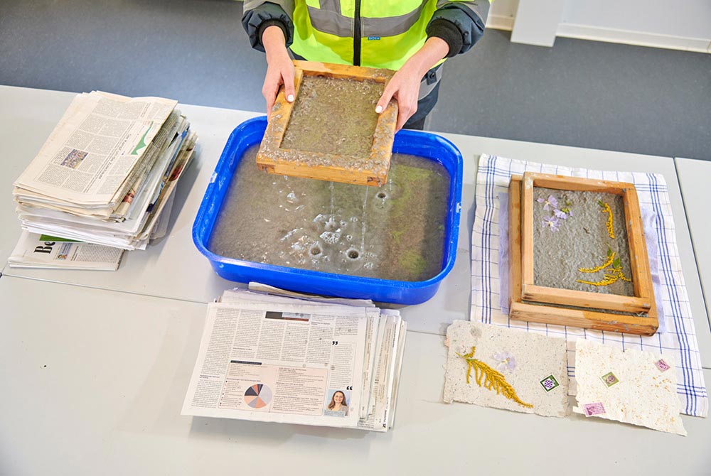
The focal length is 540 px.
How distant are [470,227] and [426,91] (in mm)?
453

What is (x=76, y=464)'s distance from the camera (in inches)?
48.1

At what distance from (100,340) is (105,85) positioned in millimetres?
2079

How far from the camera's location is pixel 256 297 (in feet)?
4.64

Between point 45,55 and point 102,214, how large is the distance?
7.49 ft

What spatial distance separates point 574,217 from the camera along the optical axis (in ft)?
5.00

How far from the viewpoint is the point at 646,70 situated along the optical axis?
3.08 metres

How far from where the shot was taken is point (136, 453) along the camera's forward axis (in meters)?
1.23

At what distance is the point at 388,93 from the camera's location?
133cm

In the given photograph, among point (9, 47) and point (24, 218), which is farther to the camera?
point (9, 47)

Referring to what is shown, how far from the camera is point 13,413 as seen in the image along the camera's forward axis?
50.6 inches

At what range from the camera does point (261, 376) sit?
1.30 meters

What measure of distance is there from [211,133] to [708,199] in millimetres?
1587

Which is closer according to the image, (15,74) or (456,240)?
(456,240)

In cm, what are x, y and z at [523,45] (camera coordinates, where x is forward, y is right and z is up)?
(318, 99, 113)

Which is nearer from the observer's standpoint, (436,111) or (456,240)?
(456,240)

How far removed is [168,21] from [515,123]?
2160 millimetres

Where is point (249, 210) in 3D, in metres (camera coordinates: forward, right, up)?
(1.54, -0.30, 0.08)

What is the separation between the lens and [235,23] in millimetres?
3266

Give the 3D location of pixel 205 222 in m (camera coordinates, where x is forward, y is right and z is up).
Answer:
(1.44, -0.40, 0.04)

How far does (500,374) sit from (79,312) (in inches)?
43.4
